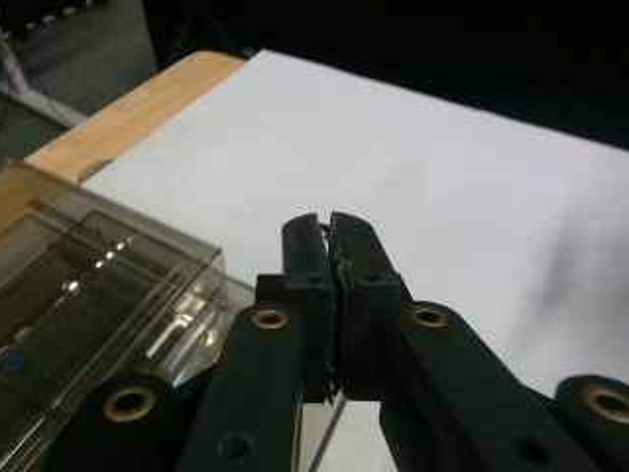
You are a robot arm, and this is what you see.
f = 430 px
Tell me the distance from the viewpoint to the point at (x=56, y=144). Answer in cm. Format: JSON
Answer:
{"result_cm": 40.1}
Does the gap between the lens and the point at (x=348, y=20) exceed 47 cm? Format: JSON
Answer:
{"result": true}
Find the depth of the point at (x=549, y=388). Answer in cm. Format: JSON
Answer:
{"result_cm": 25.3}
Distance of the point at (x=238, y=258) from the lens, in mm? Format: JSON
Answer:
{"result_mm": 299}
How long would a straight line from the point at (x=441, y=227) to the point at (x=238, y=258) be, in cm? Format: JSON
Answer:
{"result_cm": 15.5}
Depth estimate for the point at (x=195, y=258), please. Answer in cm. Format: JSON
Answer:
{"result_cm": 16.6}
